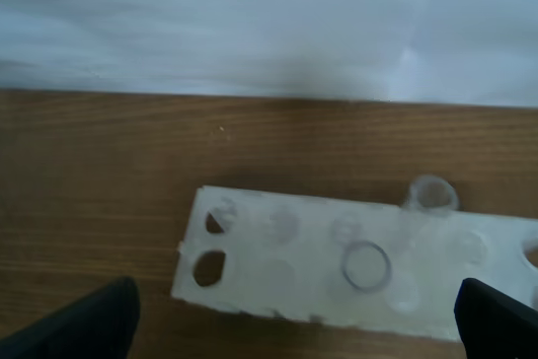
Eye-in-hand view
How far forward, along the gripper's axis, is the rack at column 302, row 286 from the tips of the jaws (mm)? Roughly 41 mm.
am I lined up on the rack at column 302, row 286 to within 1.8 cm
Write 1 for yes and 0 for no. 0
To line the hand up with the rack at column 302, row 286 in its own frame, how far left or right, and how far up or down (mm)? Right: 2 mm; down: 36 mm.
